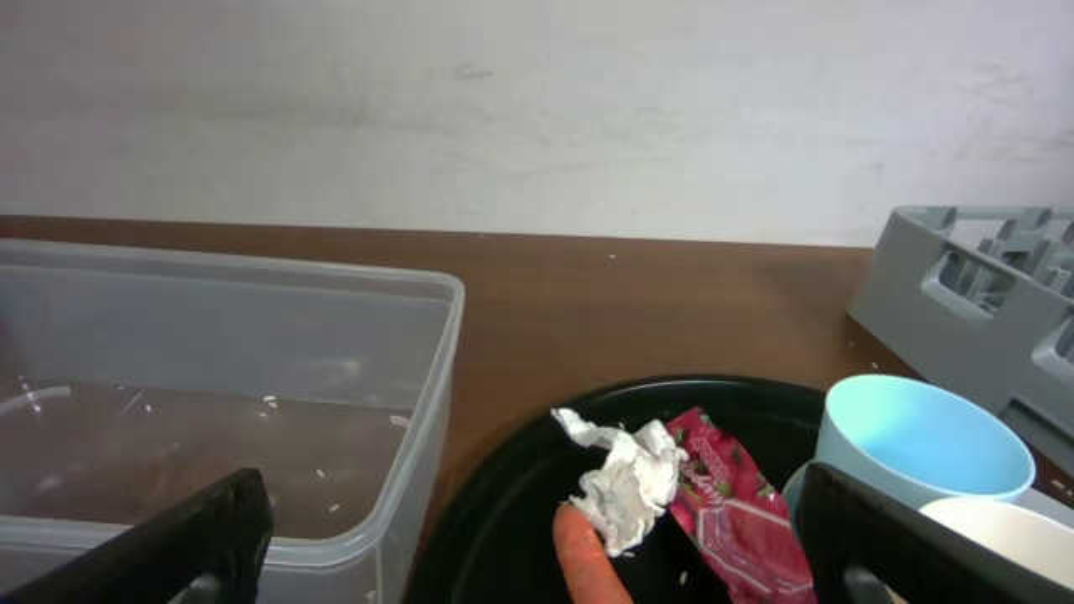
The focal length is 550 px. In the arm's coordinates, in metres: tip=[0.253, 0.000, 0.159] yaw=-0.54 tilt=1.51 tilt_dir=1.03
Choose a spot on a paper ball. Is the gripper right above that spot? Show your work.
Paper ball: pixel (625, 484)
Going straight down, the gripper lands: below the picture
Gap right in the picture ≈ 0.056 m
Gap up in the picture ≈ 0.136 m
Picture right, in the arm's axes = (cos(yaw), sin(yaw)) = (cos(-0.54), sin(-0.54)) = (0.858, -0.514)
Picture up, in the arm's axes = (-sin(yaw), cos(yaw)) = (0.514, 0.858)
Move = gap right * picture right + gap up * picture up = 0.056 * (0.858, -0.514) + 0.136 * (0.514, 0.858) = (0.118, 0.088) m
Target = tip + move = (0.253, 0.000) + (0.118, 0.088) = (0.371, 0.088) m
Distance to move = sqrt(0.118^2 + 0.088^2) = 0.147 m
Lined up (within 0.02 m)? 0.147 >= 0.02, so no
